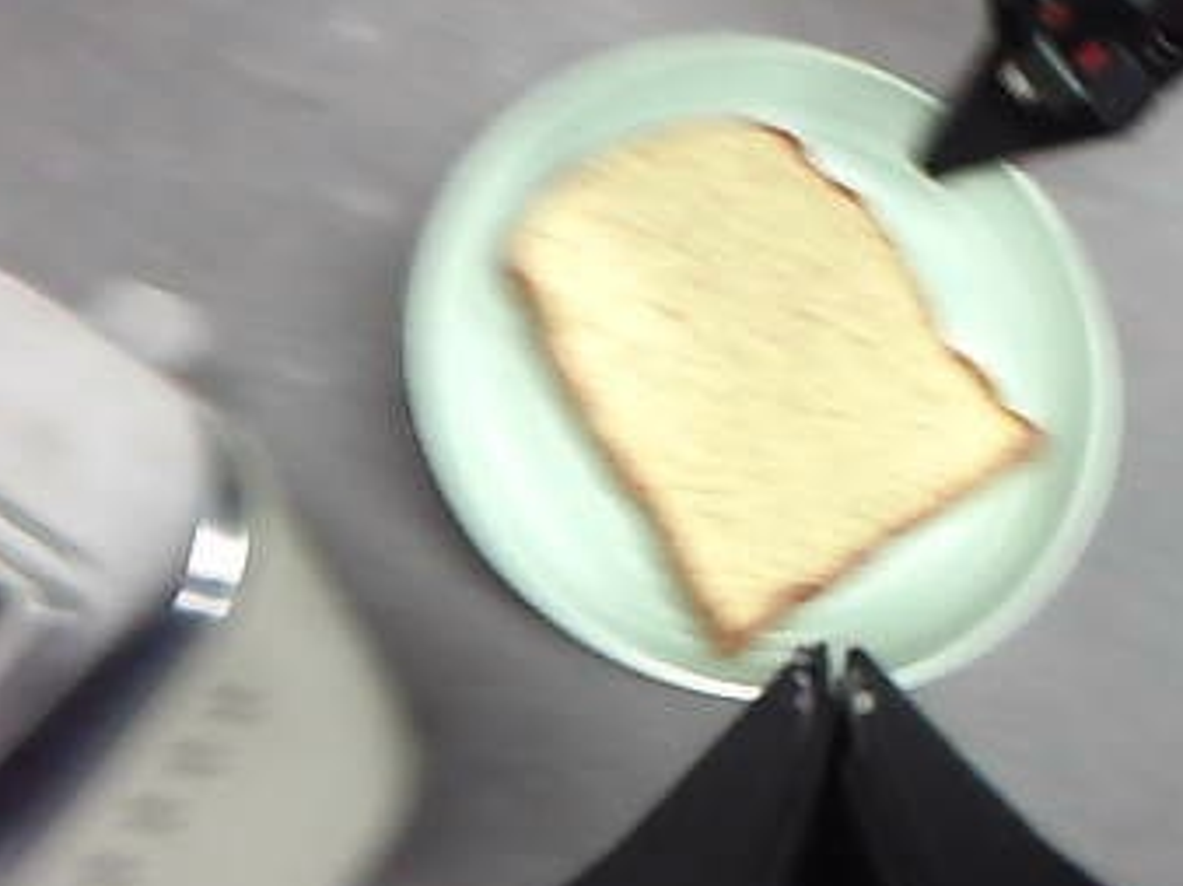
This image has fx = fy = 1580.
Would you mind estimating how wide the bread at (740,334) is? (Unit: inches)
4.7in wide.
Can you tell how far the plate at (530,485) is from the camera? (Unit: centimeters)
About 49.0cm.
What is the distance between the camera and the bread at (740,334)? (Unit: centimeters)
It's roughly 50.6cm from the lens.
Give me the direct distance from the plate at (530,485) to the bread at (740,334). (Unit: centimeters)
Around 8.1cm.
